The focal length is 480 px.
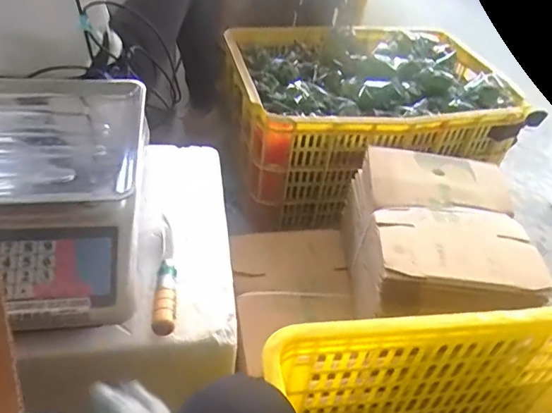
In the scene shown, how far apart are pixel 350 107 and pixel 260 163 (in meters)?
0.213

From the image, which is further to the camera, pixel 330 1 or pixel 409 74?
pixel 330 1

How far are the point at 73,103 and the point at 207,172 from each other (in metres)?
0.206

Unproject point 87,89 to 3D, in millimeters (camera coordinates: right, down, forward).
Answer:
(-265, -165, 682)

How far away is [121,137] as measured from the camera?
1.871ft

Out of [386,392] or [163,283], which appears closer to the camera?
[163,283]

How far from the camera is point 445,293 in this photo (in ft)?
2.008

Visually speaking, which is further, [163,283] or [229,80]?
[229,80]

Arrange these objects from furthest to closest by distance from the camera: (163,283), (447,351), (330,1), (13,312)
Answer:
(330,1) → (447,351) → (163,283) → (13,312)

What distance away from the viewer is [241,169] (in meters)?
1.084

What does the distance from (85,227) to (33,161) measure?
0.396 feet

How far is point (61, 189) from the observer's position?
0.513 m

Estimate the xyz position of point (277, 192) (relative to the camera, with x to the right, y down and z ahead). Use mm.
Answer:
(2, -30, 1006)

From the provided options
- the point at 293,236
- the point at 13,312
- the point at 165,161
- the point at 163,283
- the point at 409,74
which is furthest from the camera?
the point at 409,74

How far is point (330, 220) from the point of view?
3.569ft

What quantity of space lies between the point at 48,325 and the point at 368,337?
340 millimetres

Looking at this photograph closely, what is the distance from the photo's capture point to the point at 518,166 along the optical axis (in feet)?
4.736

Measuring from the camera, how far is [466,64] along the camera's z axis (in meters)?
1.182

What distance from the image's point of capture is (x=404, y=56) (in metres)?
1.094

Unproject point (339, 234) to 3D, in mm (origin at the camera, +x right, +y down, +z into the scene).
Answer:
(112, 49, 857)

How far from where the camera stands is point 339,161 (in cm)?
97.6

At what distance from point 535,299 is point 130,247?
19.64 inches

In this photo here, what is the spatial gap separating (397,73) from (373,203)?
1.549 ft
